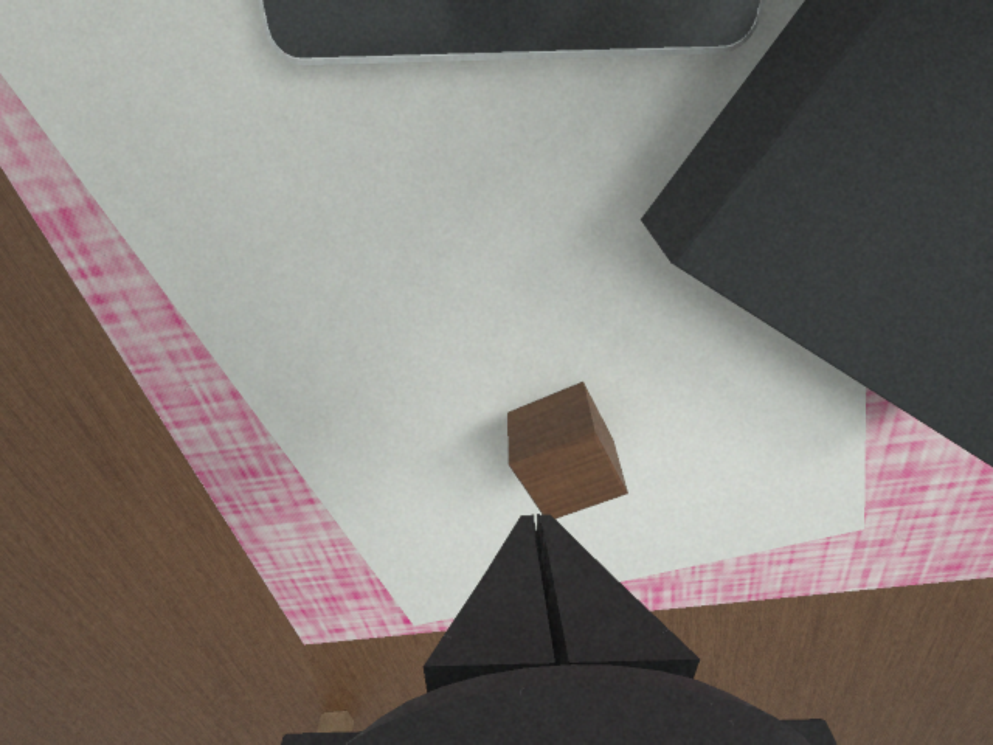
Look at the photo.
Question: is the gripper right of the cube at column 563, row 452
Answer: Nope

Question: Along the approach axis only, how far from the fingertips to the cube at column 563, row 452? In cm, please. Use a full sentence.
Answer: The cube at column 563, row 452 lies ahead of the gripper tips, along the gripper axis, by 7.1 cm.

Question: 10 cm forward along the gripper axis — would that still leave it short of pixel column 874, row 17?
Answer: Nope

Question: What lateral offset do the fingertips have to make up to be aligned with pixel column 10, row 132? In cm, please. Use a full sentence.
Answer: Centering the tool tip on pixel column 10, row 132 calls for a sideways translation of 17.2 cm to the left.

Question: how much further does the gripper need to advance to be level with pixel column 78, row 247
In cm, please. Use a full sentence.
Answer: To be level with pixel column 78, row 247, the gripper must still advance 11.4 cm.

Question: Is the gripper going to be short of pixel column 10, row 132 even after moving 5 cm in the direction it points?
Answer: Yep

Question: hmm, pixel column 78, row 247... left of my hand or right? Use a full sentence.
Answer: Aligning the TCP with pixel column 78, row 247 requires a shift to the left.

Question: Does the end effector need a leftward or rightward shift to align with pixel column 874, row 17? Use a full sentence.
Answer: Relative to my fingers, pixel column 874, row 17 is on my right.

